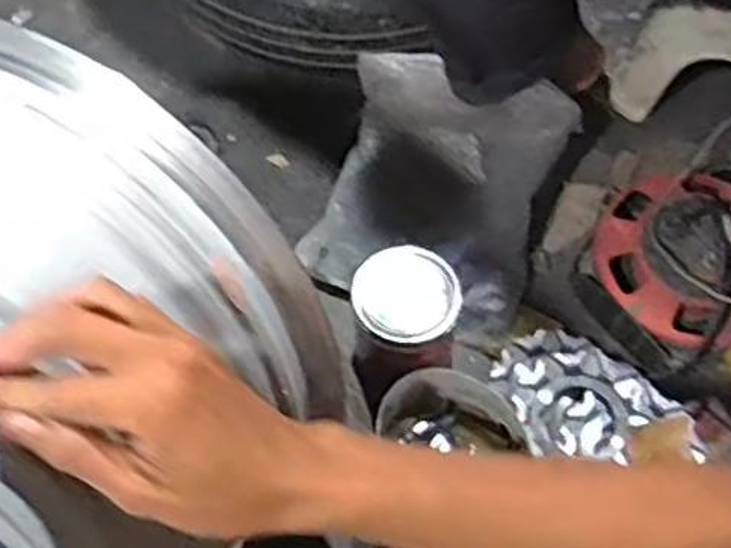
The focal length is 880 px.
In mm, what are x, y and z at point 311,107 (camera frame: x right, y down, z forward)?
(-66, -203, 1092)

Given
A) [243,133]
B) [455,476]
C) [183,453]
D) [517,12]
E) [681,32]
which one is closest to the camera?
[183,453]

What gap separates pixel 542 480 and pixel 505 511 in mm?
27

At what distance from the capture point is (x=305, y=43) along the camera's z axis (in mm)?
1056

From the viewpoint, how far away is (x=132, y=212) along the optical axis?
484 mm

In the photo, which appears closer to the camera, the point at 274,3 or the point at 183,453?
the point at 183,453

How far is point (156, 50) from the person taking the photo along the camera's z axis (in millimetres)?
1103

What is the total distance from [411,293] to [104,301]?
0.476 m

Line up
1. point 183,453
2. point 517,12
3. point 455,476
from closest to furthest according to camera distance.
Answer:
point 183,453
point 455,476
point 517,12

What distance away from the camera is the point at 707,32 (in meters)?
0.955

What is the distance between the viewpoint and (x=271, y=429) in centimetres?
40.6

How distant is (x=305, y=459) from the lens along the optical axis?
1.326ft

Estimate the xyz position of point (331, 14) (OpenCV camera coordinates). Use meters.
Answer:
(-0.039, -0.298, 1.025)

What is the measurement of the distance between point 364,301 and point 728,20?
488 mm

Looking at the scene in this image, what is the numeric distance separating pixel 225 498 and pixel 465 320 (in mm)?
595

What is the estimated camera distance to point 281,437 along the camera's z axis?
0.407 m

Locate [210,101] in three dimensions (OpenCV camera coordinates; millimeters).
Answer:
(-191, -212, 1097)

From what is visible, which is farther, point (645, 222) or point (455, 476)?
point (645, 222)

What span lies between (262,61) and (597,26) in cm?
44.6

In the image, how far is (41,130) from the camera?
48.0 centimetres

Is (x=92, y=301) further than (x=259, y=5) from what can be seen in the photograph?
No

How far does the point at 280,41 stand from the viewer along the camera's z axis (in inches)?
41.92

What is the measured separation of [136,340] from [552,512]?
0.677 ft
